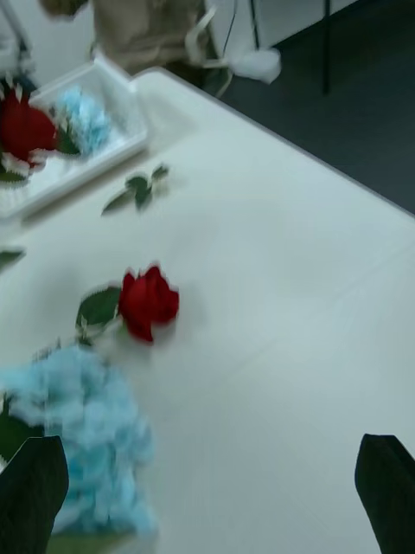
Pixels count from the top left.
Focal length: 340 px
[request] I need to know which is nearer the camera, the surface at (263, 53) or the surface at (339, 293).
[reply] surface at (339, 293)
[request] I need to know which is nearer the camera, the surface at (176, 104) or the surface at (333, 216).
[reply] surface at (333, 216)
[request] I need to know which is nearer the camera, the surface at (381, 260) or the surface at (122, 80).
[reply] surface at (381, 260)
[request] Let me know the depth of the surface at (215, 361). [cm] Round it.
[reply] 40
[request] Determine the distance from the surface at (339, 293) to the surface at (215, 361). [cm] Round it.
[reply] 17
